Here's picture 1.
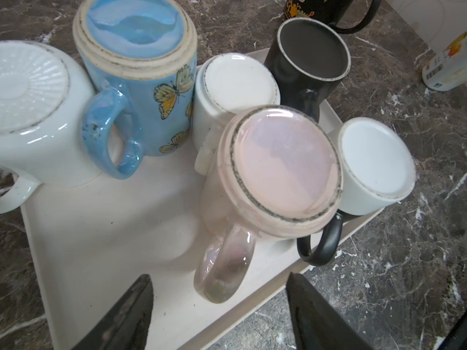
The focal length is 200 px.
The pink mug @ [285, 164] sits 0.121 meters from the camera.
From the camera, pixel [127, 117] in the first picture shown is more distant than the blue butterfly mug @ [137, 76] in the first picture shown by 0.033 meters.
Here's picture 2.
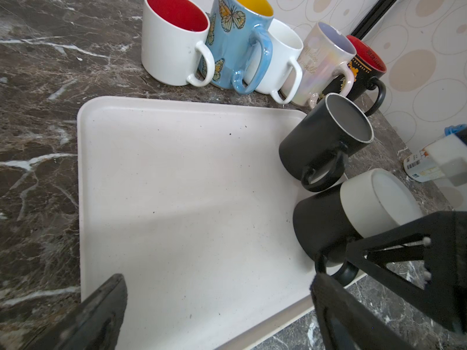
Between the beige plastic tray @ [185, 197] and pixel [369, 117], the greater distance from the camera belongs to pixel [369, 117].
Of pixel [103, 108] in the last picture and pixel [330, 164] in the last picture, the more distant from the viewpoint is pixel [330, 164] in the last picture.
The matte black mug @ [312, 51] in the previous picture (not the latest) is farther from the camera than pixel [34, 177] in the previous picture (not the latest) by 0.043 meters.
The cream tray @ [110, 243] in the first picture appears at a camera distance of 0.180 meters.
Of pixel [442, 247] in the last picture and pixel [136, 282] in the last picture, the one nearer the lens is pixel [442, 247] in the last picture.
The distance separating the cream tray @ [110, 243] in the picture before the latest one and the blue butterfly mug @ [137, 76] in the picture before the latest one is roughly 0.145 meters.
